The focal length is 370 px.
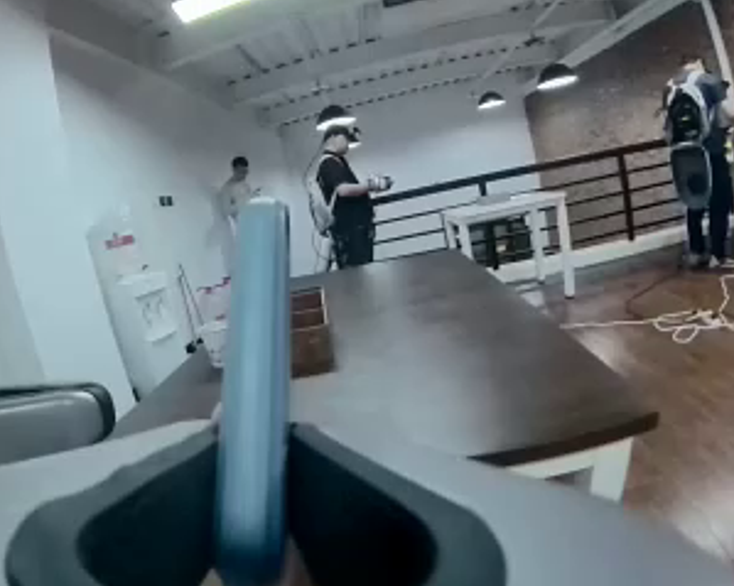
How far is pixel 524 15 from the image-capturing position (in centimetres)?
331.0

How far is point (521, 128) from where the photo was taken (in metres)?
4.541

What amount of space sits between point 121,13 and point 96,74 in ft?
1.730

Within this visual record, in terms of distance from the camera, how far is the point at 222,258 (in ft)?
10.228

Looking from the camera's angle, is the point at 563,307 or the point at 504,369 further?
the point at 563,307

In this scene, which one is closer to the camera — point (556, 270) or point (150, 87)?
point (150, 87)

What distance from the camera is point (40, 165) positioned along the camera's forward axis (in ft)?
3.480

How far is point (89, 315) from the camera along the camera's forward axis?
52.04 inches

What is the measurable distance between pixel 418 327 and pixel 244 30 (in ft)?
8.440

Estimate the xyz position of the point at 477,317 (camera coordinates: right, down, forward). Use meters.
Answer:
(0.198, 0.045, 0.691)

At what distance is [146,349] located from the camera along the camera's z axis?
1648mm

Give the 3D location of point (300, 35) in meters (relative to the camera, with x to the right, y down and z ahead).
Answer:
(-0.496, -2.370, 2.928)

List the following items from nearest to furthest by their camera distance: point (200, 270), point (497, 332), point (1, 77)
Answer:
point (497, 332), point (1, 77), point (200, 270)

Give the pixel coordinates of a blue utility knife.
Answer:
(256, 366)

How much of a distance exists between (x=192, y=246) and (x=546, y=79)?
3.712 metres

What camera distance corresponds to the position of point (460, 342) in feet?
2.012

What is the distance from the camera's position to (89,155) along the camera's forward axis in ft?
5.148

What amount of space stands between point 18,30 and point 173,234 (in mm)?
1666
